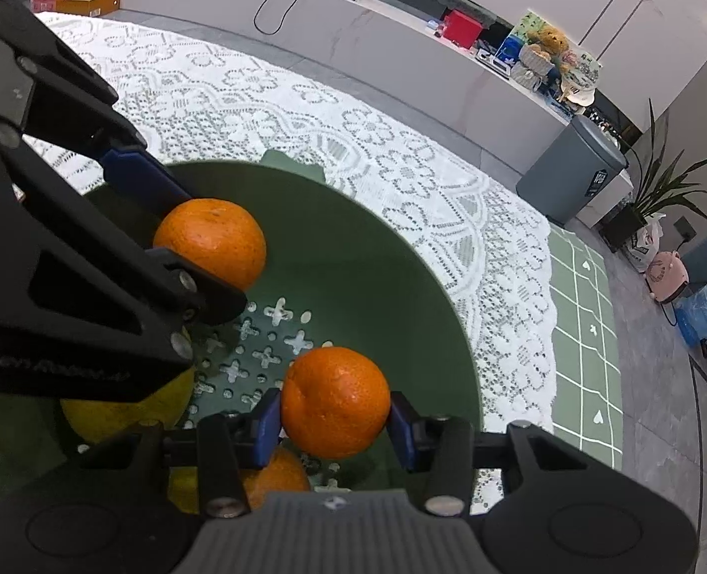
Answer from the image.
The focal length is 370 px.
The camera sees pixel <471, 136> at a depth of 1.353 metres.
Measured from the camera, pixel <221, 5> is 1.162 metres away.
The estimated depth of pixel <168, 193> from the camera is 0.136 metres.
Pixel <529, 450> lies at a distance from pixel <401, 459> of about 0.043 metres.
